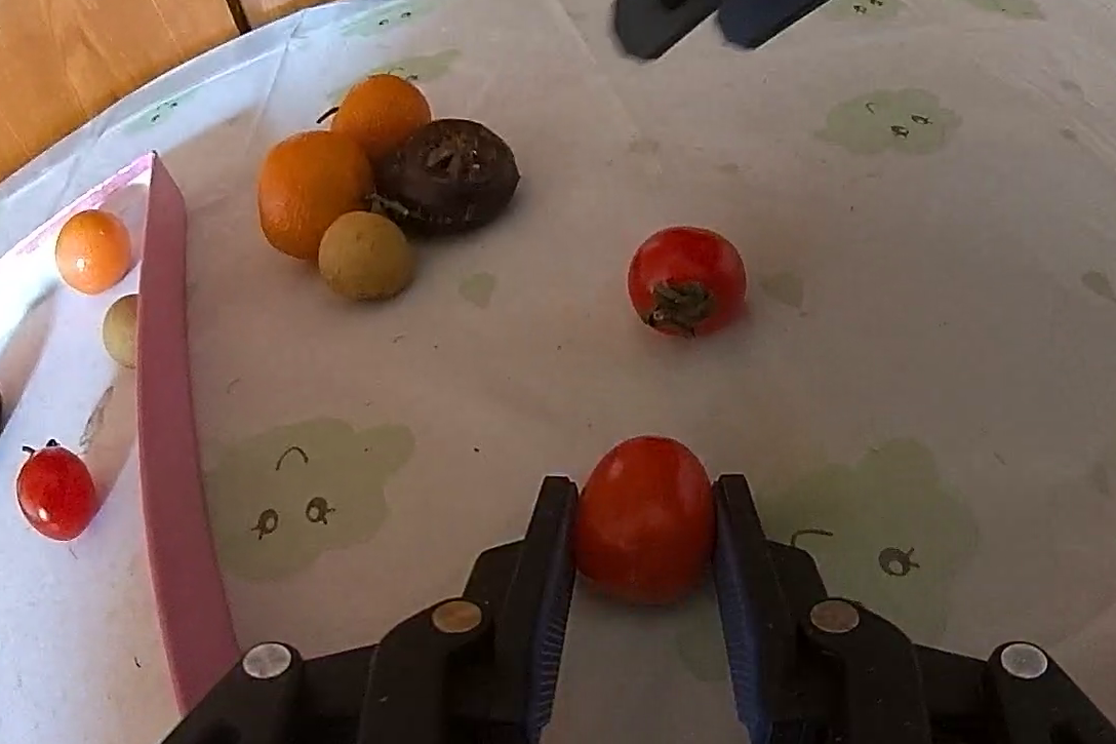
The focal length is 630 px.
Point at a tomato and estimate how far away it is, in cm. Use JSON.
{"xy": [642, 535], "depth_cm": 9.9}
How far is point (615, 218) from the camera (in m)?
0.19
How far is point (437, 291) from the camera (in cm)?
17.3
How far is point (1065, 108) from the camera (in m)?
0.22
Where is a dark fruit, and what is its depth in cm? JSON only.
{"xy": [453, 178], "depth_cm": 17.6}
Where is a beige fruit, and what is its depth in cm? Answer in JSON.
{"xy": [368, 261], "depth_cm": 16.3}
